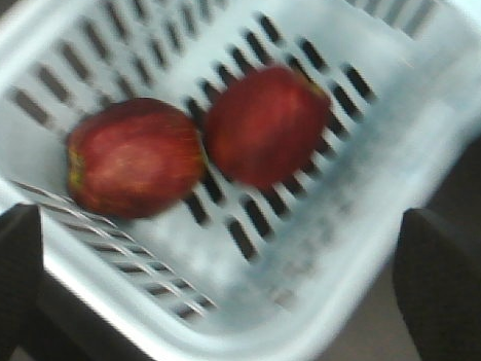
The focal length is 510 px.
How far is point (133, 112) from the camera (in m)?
0.298
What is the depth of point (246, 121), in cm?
30.2
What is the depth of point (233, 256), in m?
0.324
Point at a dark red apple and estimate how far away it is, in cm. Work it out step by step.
Location: (135, 157)
Edge pixels: (68, 160), (203, 157)
Size in the image = sqrt((203 - 68)**2 + (160 - 157)**2) = 135 px
Real size ~ 7.7 cm
Depth = focal length * real size / size in the image = 510 * 7.7 / 135 = 29.1 cm
